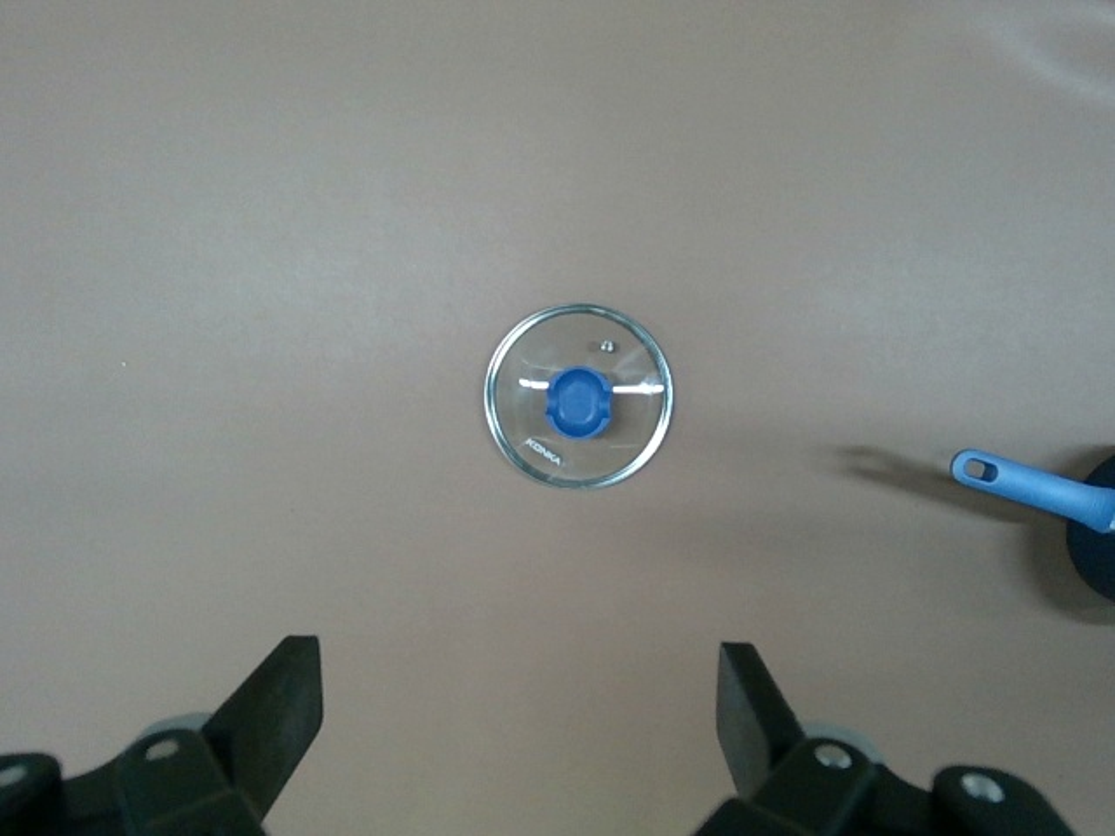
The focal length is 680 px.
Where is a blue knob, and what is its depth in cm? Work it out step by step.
Position in the image: (579, 396)
Opposite edges: (578, 366), (578, 439)
Span in the image = 439 − 366 = 73 px
True span ≈ 6.2 cm
Distance = focal length × true span / span in the image = 680 × 6.2 / 73 = 57.8 cm
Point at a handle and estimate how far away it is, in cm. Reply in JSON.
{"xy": [993, 474], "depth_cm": 54.3}
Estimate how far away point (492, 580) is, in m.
0.649
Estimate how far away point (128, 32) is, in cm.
59.7
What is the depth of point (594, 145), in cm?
60.6
